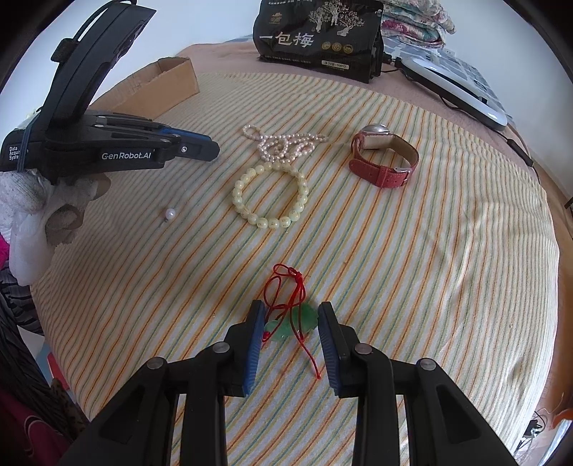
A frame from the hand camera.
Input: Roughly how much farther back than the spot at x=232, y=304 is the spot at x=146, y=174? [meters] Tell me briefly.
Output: 0.063 meters behind.
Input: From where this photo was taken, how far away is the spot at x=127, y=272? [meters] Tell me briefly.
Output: 0.143 meters, roughly.
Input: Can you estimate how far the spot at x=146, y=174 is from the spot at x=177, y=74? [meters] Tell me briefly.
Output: 0.171 meters or so.
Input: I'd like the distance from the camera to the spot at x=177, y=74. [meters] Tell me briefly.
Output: Depth: 0.227 meters.
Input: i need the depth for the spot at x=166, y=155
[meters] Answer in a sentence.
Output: The camera is 0.112 meters from the spot at x=166, y=155.
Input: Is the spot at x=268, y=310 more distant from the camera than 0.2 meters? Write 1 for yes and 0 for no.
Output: 0
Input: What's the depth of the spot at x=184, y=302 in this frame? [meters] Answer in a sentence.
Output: The camera is 0.130 meters from the spot at x=184, y=302.
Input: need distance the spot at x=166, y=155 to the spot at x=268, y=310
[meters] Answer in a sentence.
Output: It's about 0.113 meters.
